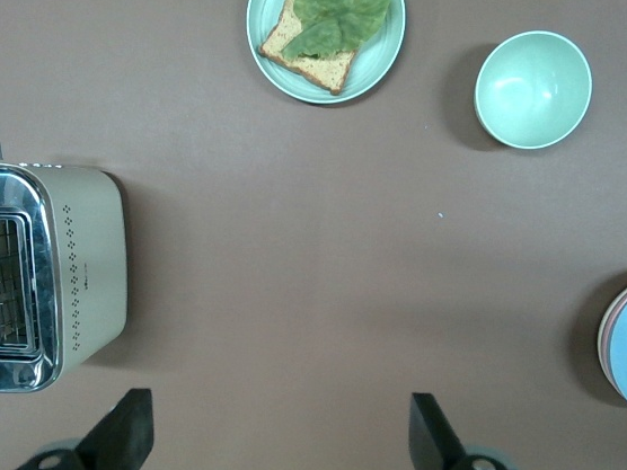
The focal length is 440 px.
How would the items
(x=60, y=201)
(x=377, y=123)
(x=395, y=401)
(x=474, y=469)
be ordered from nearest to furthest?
(x=474, y=469) → (x=60, y=201) → (x=377, y=123) → (x=395, y=401)

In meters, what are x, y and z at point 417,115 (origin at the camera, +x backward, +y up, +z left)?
(-0.584, 0.158, -0.138)

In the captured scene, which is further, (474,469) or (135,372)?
(135,372)

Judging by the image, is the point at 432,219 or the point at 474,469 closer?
the point at 474,469

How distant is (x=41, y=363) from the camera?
0.470 meters

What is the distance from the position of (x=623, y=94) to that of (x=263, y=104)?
46.7 centimetres

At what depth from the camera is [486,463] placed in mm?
106

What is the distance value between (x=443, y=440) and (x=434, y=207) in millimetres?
505

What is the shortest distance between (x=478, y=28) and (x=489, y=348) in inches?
16.97

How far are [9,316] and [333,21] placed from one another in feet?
1.669

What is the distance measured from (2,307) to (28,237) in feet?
0.314

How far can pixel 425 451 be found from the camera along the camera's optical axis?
0.126 metres

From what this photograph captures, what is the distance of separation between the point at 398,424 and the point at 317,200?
35.1 cm

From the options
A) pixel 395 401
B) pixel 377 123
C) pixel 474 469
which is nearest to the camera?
pixel 474 469

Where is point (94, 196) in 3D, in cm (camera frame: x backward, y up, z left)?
(-53.3, 4.7, 26.9)

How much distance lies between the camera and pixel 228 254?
617 millimetres

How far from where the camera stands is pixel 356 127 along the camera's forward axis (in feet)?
1.933

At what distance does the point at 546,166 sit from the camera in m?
0.585

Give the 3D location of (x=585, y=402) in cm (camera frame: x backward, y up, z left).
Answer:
(-61.9, -24.2, -39.2)

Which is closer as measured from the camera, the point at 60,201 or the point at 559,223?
the point at 60,201

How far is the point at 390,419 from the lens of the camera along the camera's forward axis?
0.635m

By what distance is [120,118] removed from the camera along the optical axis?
600mm

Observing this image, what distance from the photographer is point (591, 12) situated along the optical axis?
1.840ft
